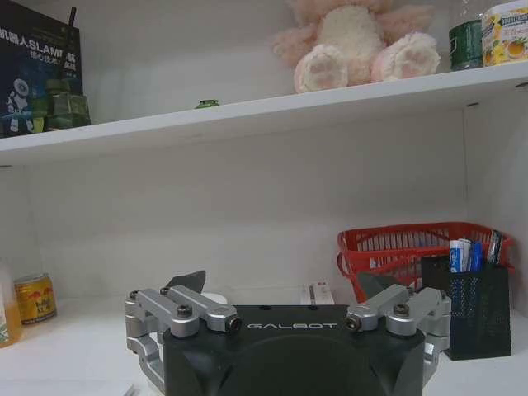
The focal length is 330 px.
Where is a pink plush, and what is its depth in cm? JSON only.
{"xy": [336, 49], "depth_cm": 41.7}
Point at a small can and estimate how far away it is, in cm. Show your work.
Position in the image: (35, 297)
Edge pixels: (31, 275), (40, 321)
Size in the image = √((40 − 31)² + (321 − 275)²) = 47 px
True size ≈ 9.3 cm
Depth = focal length × true size / size in the image = 330 × 9.3 / 47 = 65.3 cm
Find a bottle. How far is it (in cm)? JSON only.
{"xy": [15, 333], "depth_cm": 57.4}
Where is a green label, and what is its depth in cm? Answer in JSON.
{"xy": [464, 36], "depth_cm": 46.3}
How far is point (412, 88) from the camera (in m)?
0.39
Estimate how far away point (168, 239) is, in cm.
72.4
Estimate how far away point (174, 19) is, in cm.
66.5
